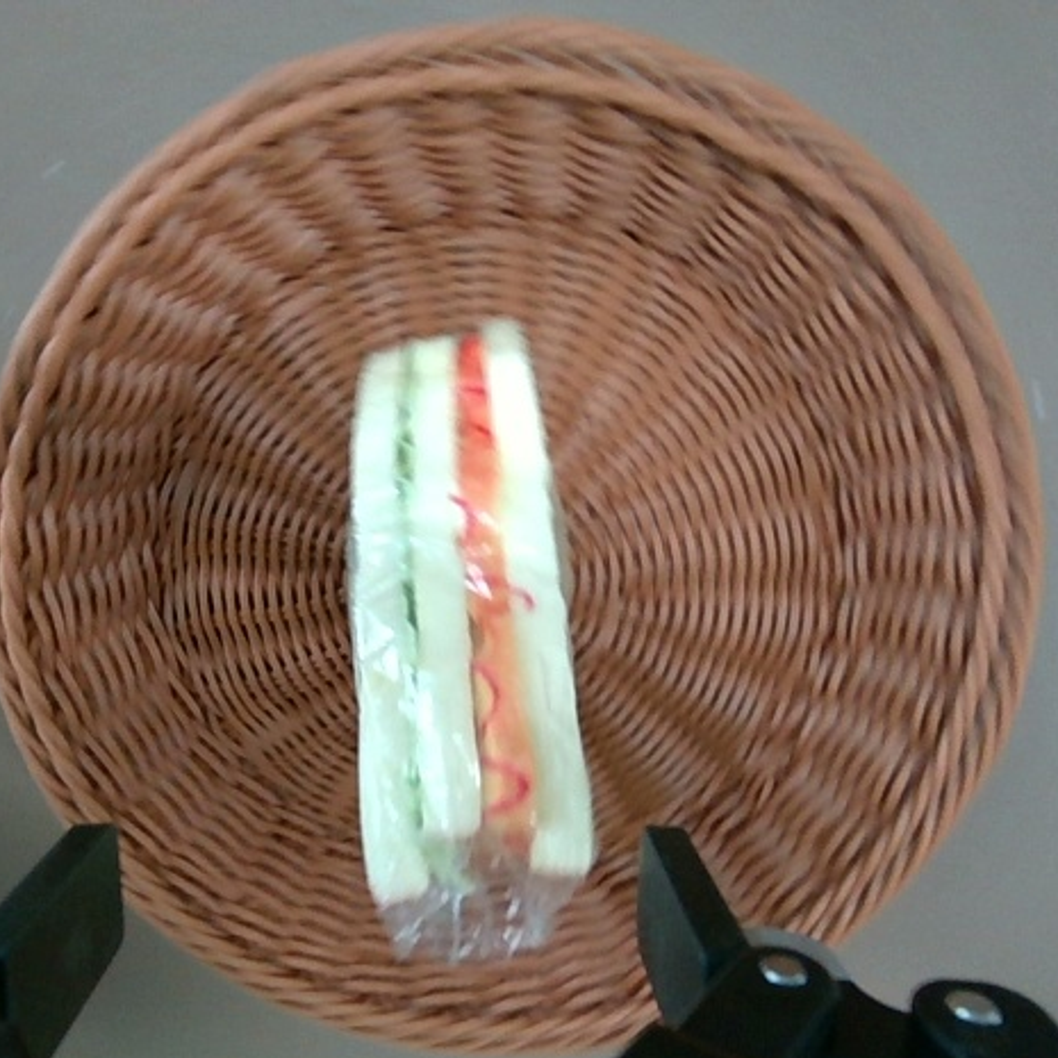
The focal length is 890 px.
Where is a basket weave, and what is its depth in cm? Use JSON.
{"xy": [781, 403], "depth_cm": 27.3}
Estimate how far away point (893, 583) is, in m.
0.265
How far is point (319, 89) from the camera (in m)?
0.219
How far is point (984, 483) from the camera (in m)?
0.234
